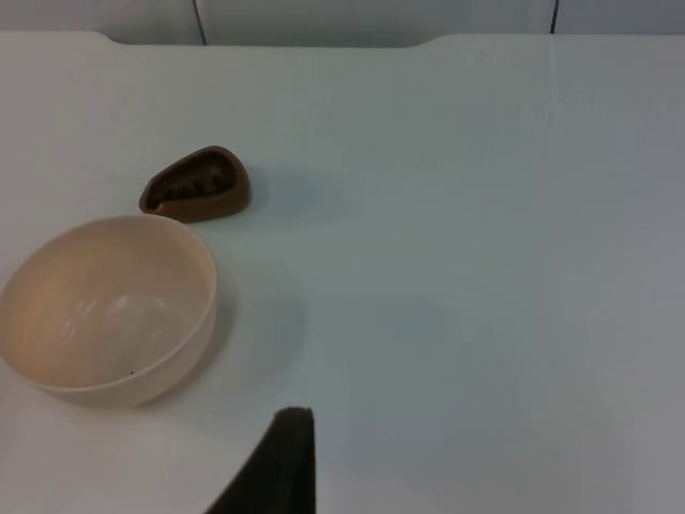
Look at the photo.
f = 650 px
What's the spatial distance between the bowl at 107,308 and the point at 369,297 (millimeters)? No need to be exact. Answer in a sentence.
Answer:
It's about 201 mm.
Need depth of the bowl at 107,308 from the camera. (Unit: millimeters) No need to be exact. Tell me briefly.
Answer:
Depth: 503 mm.
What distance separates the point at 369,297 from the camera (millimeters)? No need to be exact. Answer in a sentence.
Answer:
I'd estimate 492 mm.
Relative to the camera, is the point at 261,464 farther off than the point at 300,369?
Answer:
No.
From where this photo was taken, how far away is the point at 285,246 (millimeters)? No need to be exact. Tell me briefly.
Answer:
About 534 mm.
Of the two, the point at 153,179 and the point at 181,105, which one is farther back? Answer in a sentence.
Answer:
The point at 181,105 sits farther back.
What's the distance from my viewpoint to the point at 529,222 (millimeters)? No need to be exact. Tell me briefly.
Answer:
Maybe 529 mm.
